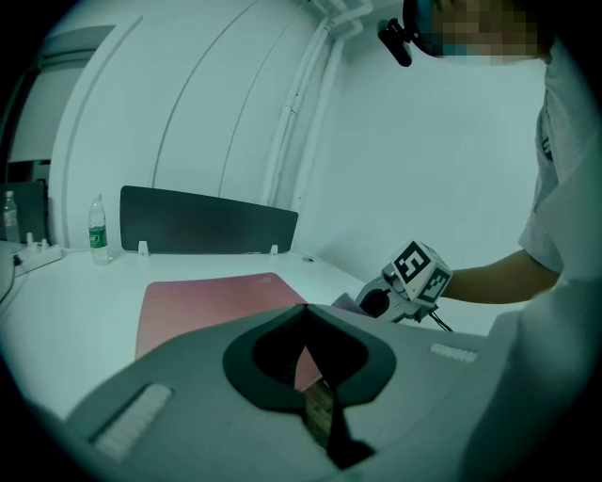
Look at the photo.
Prompt: What is the range offset of the spot at 330,190 behind the spot at 222,283? Give it in cm. Leave out the unit.
Response: 44.6

Prompt: At what distance from the camera does the spot at 290,233 appear? Give it in cm. Leave out the unit.
Response: 81.4

Prompt: So how far away from us is the spot at 316,272 in this picture? Give it in cm. Leave out the unit.
Response: 69.2

Prompt: Which of the spot at 296,311 or the spot at 339,282 is the shorter distance from the camera?
Response: spot at 296,311

Prompt: Estimate how far from the lens the spot at 285,192 is. Give it in cm. Leave out the unit.
Response: 85.7

